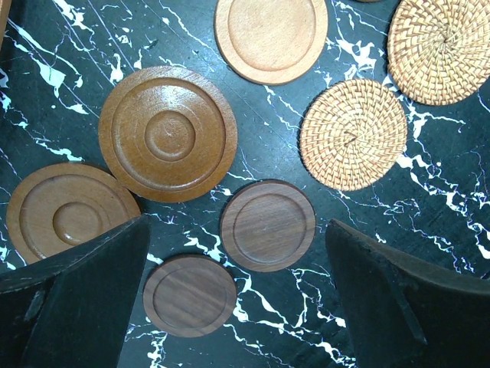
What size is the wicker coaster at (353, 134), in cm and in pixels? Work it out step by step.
True size ≈ 9.9 cm
Edge pixels: (311, 174), (393, 93)
Apparent size = sqrt((393 - 311)^2 + (174 - 93)^2) = 115 px
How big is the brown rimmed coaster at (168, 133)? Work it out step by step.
True size ≈ 10.8 cm
Edge pixels: (99, 134), (236, 134)
Apparent size = 236 - 99 = 137 px
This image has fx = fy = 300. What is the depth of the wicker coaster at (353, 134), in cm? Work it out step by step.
Distance from the camera = focal length * true size / apparent size = 300 * 9.9 / 115 = 25.8 cm
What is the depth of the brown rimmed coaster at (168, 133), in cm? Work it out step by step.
Distance from the camera = focal length * true size / apparent size = 300 * 10.8 / 137 = 23.6 cm
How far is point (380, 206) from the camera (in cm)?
29.2
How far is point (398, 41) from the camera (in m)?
0.248
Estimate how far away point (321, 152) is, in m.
0.264
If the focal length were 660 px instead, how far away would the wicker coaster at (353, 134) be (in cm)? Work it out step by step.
Distance from the camera = focal length * true size / apparent size = 660 * 9.9 / 115 = 56.8 cm
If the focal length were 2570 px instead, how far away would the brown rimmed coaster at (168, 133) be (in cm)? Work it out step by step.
Distance from the camera = focal length * true size / apparent size = 2570 * 10.8 / 137 = 202.6 cm
